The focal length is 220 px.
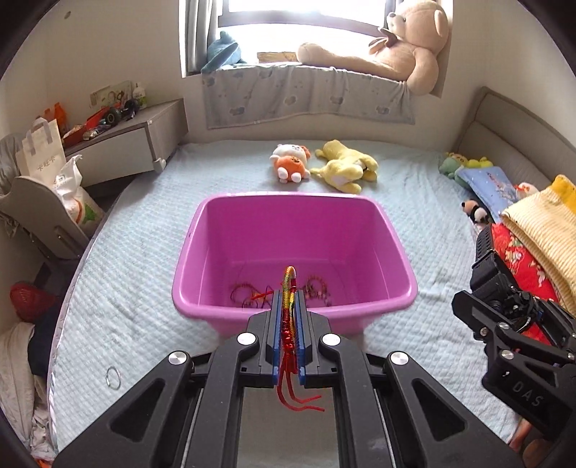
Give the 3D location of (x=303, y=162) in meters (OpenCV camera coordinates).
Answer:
(0.057, -0.296, 0.801)

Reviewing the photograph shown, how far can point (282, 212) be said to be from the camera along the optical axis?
0.45m

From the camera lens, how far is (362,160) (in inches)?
30.73

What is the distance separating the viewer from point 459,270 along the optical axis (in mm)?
536

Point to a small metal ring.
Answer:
(113,377)

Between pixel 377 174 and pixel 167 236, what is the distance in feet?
2.75

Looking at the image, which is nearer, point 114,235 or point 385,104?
point 114,235

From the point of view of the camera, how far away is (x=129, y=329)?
0.38 meters

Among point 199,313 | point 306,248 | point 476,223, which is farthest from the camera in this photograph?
point 476,223

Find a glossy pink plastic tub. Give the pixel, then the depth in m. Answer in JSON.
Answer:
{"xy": [390, 232], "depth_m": 0.368}

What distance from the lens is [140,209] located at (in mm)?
651

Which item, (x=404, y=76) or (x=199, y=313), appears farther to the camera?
(x=404, y=76)

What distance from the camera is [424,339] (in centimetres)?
40.0

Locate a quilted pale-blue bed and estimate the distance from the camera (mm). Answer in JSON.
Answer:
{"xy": [425, 180], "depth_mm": 887}

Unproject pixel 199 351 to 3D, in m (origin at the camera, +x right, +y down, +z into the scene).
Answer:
(-0.176, 0.221, 0.377)

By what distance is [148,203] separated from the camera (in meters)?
0.68

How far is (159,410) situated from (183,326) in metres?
0.44

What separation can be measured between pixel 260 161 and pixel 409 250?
2.194 ft

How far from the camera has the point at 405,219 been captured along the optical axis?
686mm

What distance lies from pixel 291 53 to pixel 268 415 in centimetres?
174.7

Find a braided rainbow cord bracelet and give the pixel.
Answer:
(289, 302)
